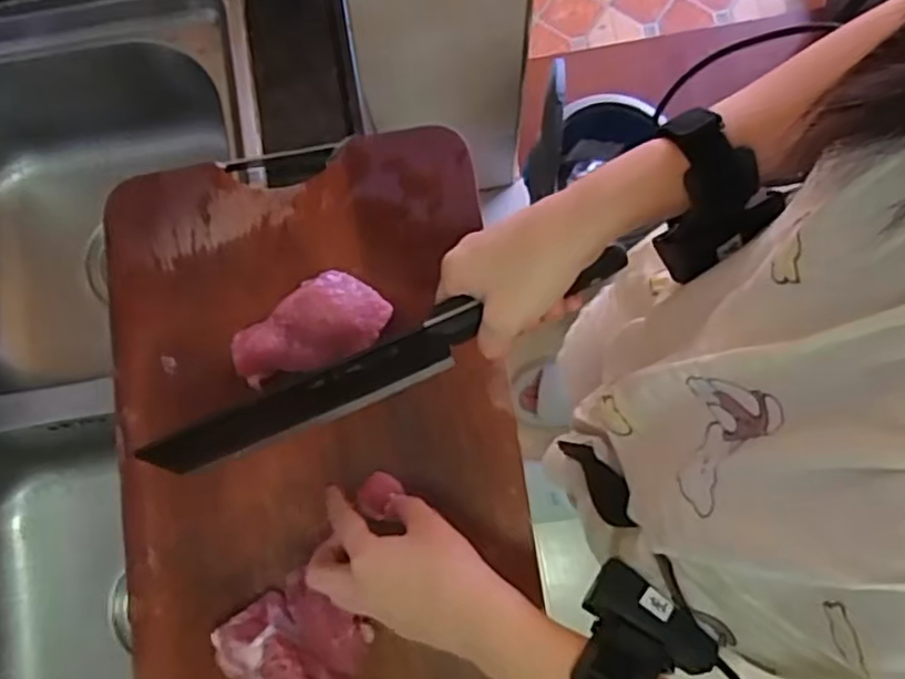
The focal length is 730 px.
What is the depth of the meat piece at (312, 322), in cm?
50.2
